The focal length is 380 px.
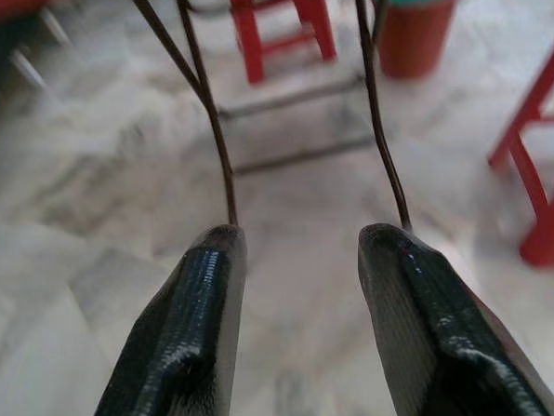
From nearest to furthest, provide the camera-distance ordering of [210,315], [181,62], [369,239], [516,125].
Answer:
[210,315], [369,239], [181,62], [516,125]

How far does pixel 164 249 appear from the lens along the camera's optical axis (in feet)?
3.464

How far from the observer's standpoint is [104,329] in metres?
0.944

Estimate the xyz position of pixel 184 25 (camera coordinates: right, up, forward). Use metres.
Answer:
(-0.175, 0.344, 0.711)

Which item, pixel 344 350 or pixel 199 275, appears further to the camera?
pixel 344 350

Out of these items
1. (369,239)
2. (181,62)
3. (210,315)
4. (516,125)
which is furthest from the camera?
(516,125)

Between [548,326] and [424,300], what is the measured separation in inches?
37.83

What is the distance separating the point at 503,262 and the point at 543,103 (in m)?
0.365

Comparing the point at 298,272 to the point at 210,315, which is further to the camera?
the point at 298,272

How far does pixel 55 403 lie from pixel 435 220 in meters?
1.003

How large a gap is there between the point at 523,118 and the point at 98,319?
114.5cm

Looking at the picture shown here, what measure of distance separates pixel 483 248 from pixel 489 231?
0.052 metres

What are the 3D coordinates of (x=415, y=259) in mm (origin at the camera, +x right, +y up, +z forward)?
(26, -10, 72)

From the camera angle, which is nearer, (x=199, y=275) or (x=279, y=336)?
(x=199, y=275)

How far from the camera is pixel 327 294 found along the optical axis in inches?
35.23

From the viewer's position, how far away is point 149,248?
107.4cm

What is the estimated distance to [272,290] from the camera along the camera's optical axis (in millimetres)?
923

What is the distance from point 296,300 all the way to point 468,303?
0.863 meters

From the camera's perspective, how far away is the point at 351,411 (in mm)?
738

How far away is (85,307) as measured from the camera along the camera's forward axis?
99.5cm

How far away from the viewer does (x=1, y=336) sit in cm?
100.0

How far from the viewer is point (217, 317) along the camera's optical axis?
6.2 centimetres

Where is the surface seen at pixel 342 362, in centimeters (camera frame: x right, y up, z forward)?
(13.8, -32.7, 80.1)
